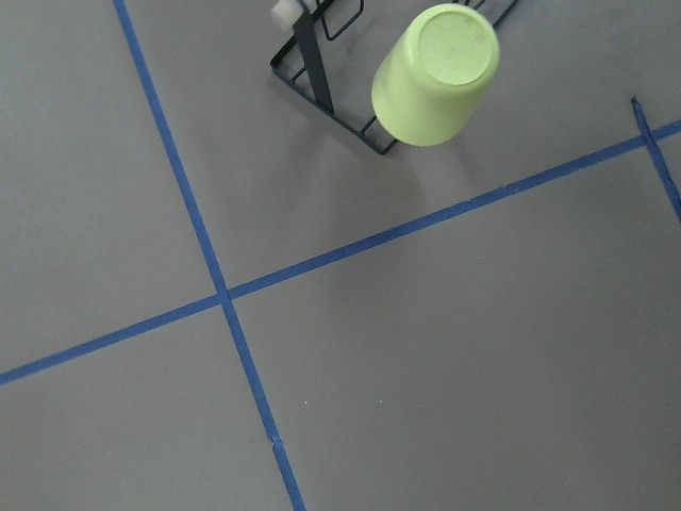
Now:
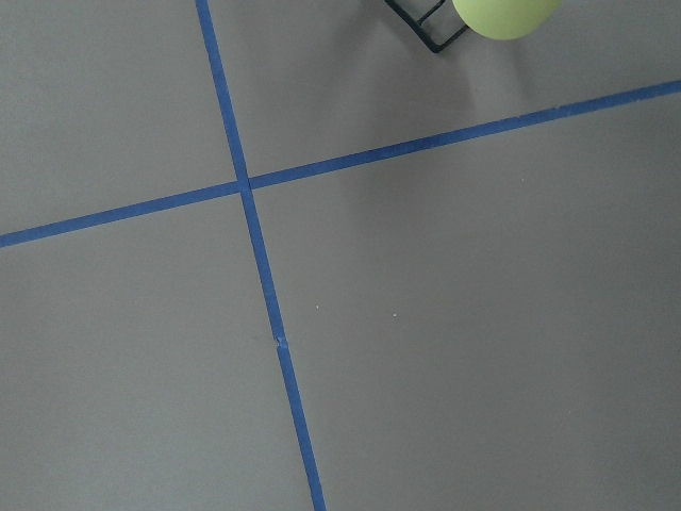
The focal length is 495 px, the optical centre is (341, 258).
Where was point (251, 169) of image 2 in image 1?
[229, 281]
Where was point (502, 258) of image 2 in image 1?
[475, 334]
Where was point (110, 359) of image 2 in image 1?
[117, 477]
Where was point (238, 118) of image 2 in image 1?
[212, 237]
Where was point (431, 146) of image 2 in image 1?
[392, 238]
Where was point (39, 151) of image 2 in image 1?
[38, 290]
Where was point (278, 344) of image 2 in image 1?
[273, 443]
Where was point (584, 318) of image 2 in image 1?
[566, 383]
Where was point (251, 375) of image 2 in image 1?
[251, 478]
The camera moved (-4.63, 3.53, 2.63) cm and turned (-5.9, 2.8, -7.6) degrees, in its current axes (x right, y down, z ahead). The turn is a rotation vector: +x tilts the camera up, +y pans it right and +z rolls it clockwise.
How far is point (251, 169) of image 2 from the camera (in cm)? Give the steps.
Same point in image 1: (229, 281)
Lens distortion: small
Corrected for the turn = (229, 281) rotated by (5.9, -2.8, 7.6) degrees = (204, 213)
Shift in x = 204 - 251 = -47 px
Pixels from centre = 204 - 341 = -137 px
Depth = (focal length * move right - pixels from centre * move ahead) / shift = (495 * (-4.63) - (-137) * 2.63) / (-47) = (-2291.85 - (-360.31)) / (-47) = -1931.54 / (-47) = 41.1 cm
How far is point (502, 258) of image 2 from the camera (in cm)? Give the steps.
Same point in image 1: (475, 334)
Lens distortion: small
Corrected for the turn = (475, 334) rotated by (5.9, -2.8, 7.6) degrees = (440, 297)
Shift in x = 440 - 502 = -62 px
Pixels from centre = 440 - 341 = 99 px
Depth = (focal length * move right - pixels from centre * move ahead) / shift = (495 * (-4.63) - 99 * 2.63) / (-62) = (-2291.85 - 260.37) / (-62) = -2552.22 / (-62) = 41.2 cm
